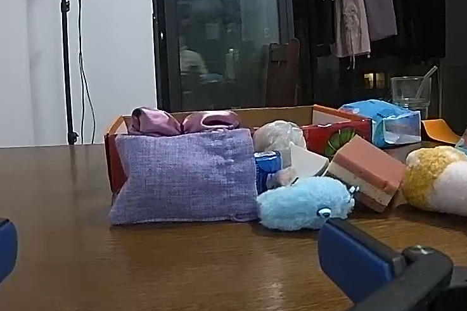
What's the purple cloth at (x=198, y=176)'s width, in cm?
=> Just about 8.0 cm.
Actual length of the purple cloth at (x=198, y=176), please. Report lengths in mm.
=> around 118 mm
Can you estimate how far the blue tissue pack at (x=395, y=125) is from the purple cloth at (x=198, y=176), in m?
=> About 0.441 m apart.
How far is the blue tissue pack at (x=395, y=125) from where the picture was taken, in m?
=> It's about 0.707 m away.
